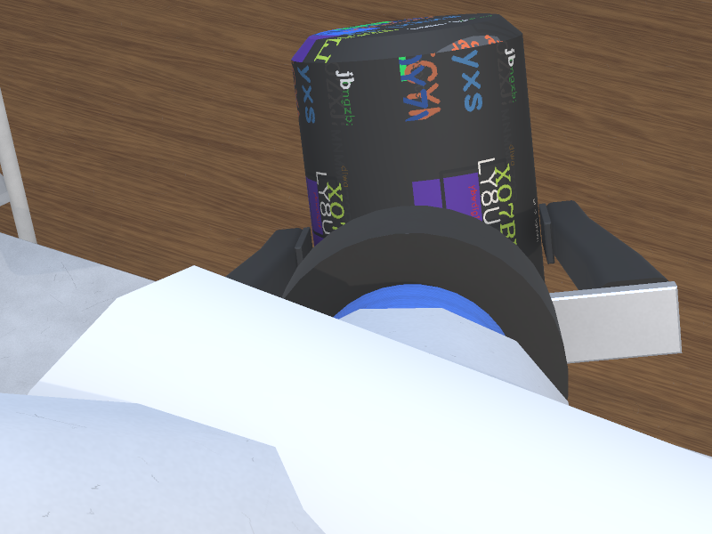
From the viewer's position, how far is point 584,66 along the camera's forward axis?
265.2 cm

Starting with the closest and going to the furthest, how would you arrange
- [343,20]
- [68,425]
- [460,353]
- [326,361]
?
[68,425], [326,361], [460,353], [343,20]

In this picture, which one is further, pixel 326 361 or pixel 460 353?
pixel 460 353

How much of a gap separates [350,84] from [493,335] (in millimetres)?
193

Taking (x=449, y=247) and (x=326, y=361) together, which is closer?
(x=326, y=361)

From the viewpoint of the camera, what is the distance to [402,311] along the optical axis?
0.274 meters

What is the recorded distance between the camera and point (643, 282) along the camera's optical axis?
367mm

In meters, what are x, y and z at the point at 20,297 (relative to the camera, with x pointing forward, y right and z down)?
(0.906, -0.196, 0.018)

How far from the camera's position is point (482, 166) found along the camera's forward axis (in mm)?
459

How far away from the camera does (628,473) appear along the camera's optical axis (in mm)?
188

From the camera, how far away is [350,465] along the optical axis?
18.7cm

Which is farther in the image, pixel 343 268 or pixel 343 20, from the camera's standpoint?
pixel 343 20

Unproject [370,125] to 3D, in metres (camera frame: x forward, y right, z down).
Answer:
(0.454, 0.004, -0.041)

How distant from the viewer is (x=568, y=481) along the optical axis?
18.4 centimetres

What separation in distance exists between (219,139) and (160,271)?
12.74 inches

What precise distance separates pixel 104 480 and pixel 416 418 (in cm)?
4.1

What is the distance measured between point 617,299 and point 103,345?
0.184 meters

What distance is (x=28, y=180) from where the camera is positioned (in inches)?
97.64

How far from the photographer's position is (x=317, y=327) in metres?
0.213

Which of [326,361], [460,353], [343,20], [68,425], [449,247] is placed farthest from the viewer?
[343,20]

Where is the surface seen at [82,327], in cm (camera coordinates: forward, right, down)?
(88.6, -15.7, 3.4)

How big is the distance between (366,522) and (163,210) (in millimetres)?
2255
